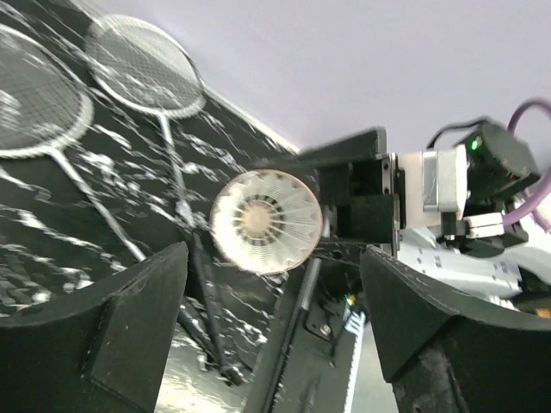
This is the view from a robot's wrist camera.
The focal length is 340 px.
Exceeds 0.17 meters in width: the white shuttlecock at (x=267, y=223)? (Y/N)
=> N
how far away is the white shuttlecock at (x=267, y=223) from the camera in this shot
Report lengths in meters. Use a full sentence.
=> Relative to the camera, the white shuttlecock at (x=267, y=223) sits at a depth of 0.23 meters.
